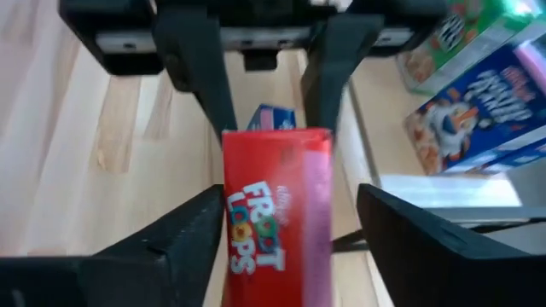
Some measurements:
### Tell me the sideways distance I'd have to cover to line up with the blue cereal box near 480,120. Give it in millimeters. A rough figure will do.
174 millimeters to the right.

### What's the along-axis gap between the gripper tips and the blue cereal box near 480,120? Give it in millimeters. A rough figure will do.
~139 millimeters.

